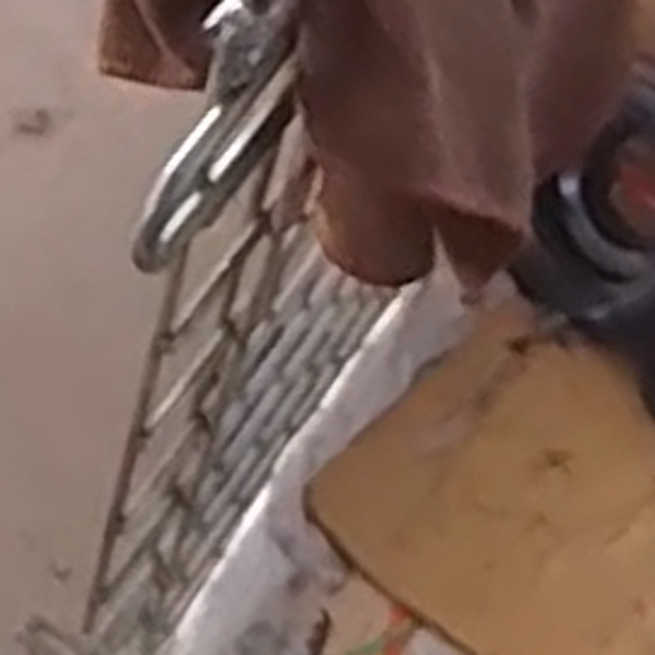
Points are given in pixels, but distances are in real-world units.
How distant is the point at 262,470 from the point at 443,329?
185 millimetres

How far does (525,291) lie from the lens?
0.95 m

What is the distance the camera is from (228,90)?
34.0cm

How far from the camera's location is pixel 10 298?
111.4cm

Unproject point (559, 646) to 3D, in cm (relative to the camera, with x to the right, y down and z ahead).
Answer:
(11.8, 16.2, 80.6)

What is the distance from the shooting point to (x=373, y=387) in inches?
33.25

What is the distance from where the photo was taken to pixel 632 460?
2.905 feet

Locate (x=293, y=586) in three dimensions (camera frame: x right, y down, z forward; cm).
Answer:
(-1.7, 13.1, 80.0)

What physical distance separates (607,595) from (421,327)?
0.591ft

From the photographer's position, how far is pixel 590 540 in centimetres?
85.0

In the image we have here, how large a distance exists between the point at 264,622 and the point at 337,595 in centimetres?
4.2

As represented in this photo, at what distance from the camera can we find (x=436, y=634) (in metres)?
0.81

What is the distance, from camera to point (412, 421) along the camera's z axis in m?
0.89

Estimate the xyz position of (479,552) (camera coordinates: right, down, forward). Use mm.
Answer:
(80, 118, 833)

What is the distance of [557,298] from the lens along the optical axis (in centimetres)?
94.5

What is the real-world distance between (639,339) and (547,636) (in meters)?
0.19
